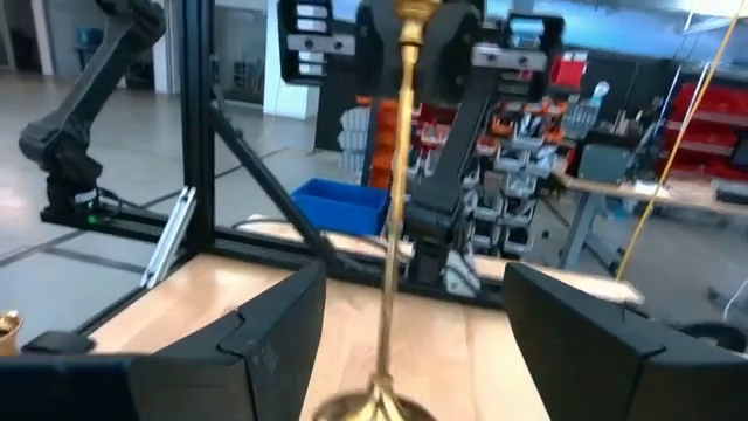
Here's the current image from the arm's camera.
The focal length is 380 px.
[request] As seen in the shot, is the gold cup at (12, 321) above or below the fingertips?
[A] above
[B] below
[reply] B
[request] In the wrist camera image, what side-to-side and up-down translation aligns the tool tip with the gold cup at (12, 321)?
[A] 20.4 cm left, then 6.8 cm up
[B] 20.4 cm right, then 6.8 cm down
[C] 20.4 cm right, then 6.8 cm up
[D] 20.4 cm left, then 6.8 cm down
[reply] D
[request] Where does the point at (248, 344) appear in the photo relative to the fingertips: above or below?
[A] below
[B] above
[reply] A
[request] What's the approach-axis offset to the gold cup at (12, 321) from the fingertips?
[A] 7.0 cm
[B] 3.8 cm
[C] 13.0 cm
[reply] A
